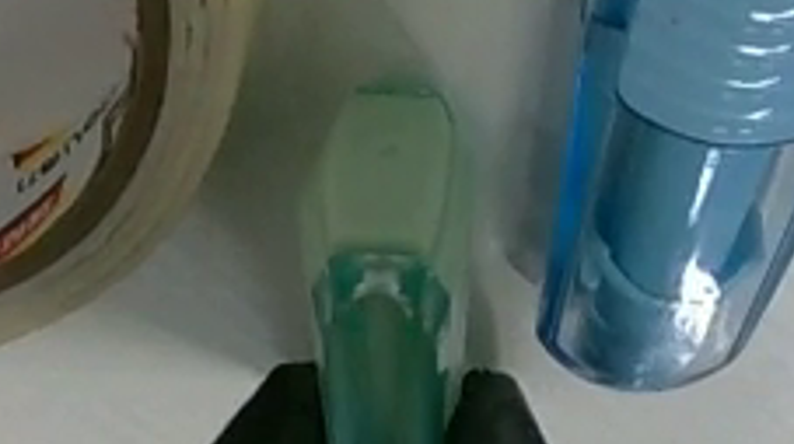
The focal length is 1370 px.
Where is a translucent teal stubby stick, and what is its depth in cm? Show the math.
Location: (390, 201)
Endpoints: (323, 396), (452, 396)
Size in pixels = 452 - 323 = 129 px
Real size: about 1.1 cm
Depth = focal length * real size / size in pixels = 1370 * 1.1 / 129 = 11.7 cm
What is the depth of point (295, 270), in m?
0.141
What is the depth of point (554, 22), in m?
0.117
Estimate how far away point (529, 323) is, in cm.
14.3
